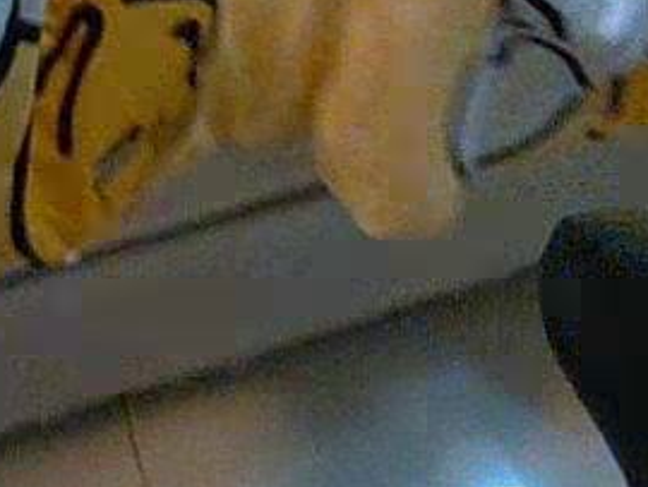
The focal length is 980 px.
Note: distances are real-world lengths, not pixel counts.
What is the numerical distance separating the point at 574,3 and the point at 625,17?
0.119ft

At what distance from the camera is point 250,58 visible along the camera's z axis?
0.369 metres

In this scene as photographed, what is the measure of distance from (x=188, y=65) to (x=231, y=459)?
50.0 centimetres

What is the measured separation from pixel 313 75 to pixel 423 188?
66 millimetres

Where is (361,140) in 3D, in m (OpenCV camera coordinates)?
(0.014, -0.042, 0.403)

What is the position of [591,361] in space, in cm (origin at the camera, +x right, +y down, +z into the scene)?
(2.5, 1.1, 10.2)

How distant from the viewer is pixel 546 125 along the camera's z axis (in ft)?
1.560

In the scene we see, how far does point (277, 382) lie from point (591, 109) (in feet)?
1.359

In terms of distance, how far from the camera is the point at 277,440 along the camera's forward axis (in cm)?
80.3

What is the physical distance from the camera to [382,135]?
399 mm

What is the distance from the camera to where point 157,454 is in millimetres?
778

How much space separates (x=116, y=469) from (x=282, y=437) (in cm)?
13.5

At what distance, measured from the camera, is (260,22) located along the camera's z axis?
35.7cm

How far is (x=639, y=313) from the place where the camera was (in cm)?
9.2

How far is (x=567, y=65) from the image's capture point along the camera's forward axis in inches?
17.57

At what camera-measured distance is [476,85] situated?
39.5cm

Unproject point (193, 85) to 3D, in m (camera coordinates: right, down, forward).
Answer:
(-0.049, -0.059, 0.359)
